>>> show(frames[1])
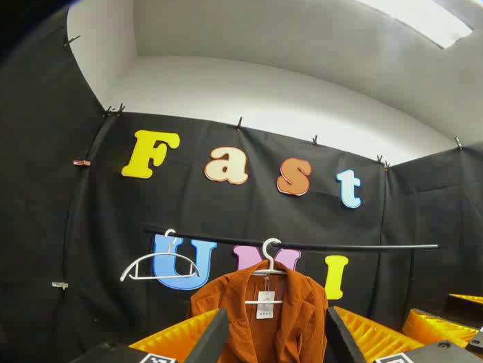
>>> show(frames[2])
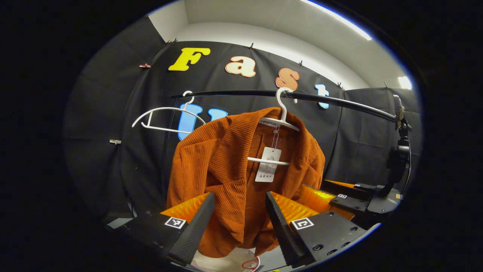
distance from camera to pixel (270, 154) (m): 0.26
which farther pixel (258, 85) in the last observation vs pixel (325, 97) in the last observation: pixel (258, 85) in the last observation
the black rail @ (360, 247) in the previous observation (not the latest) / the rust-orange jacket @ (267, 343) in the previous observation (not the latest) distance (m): 0.40
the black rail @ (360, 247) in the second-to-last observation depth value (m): 0.43
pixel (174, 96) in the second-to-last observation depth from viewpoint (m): 1.99
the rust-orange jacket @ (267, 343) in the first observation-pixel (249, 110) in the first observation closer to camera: rust-orange jacket @ (267, 343) in the first observation
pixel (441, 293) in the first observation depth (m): 0.58
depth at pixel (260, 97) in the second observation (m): 0.81
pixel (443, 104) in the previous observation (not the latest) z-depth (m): 1.74
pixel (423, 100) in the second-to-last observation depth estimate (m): 1.88
